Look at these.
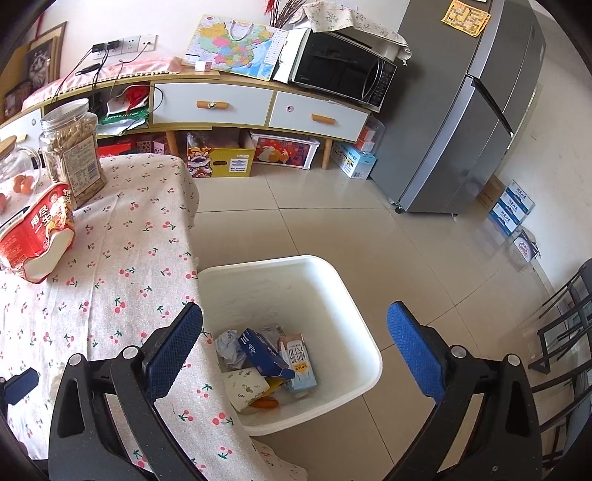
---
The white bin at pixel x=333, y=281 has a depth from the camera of 35 centimeters.
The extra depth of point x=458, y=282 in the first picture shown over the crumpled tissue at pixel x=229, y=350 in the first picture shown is 45 centimeters.
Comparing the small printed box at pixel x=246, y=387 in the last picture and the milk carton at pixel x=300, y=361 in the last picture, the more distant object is the milk carton.
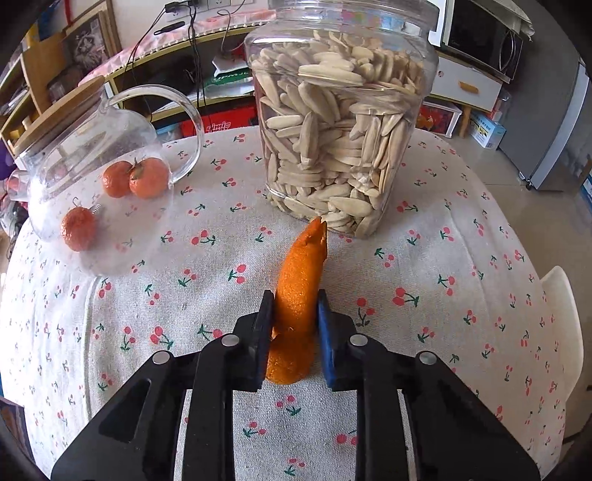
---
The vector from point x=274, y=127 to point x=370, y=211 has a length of 7 centimeters.
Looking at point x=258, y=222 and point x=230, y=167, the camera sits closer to point x=258, y=222.
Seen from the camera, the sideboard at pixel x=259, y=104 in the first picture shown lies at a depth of 78 centimeters.
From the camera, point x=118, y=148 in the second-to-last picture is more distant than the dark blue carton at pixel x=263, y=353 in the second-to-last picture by 30 centimeters.
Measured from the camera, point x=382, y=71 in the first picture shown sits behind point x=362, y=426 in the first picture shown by 34 centimeters.
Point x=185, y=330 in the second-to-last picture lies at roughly 9 centimeters from the camera.
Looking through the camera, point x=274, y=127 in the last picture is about 11 centimeters away.
